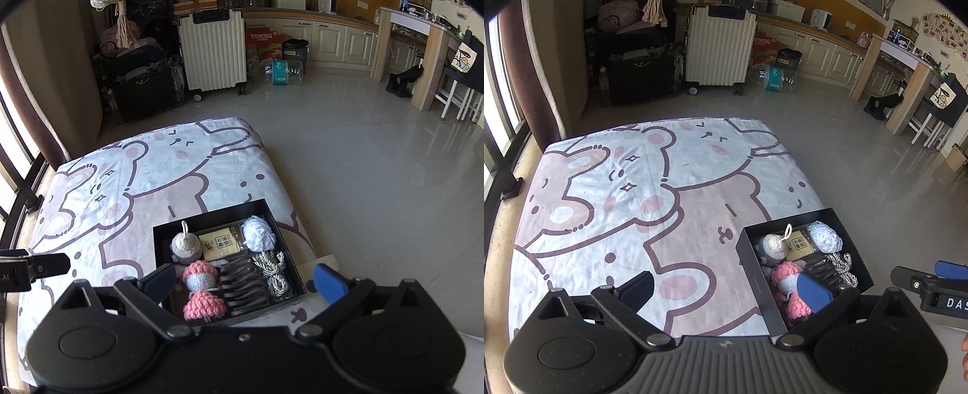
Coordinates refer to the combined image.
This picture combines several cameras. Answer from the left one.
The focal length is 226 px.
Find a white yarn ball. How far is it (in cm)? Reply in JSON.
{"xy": [258, 234], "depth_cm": 35.5}
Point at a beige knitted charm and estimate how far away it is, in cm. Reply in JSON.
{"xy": [185, 245], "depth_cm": 33.8}
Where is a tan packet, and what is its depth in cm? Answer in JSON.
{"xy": [221, 244], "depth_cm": 37.9}
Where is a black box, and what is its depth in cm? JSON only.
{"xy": [212, 219], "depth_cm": 38.7}
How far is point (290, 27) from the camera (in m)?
1.315
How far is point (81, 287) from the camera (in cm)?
6.8
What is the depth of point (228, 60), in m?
1.045
